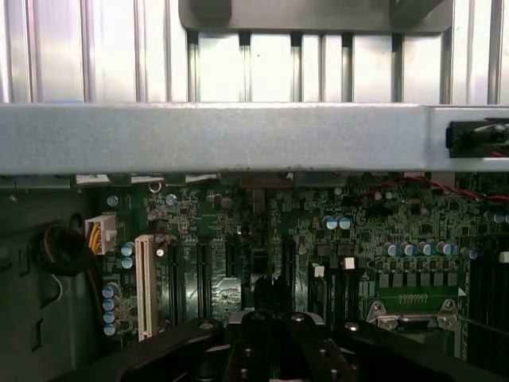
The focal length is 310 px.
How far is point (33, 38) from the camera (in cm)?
22.8
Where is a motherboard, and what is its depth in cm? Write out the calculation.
Location: (374, 248)
Opposite edges: (101, 263), (470, 266)
Span in the image = √((470 - 101)² + (266 - 263)²) = 369 px
Physical span ≈ 27.5 cm
Distance from the camera = focal length × physical span / span in the image = 310 × 27.5 / 369 = 23.1 cm
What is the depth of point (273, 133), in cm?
7.4
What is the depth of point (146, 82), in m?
0.235
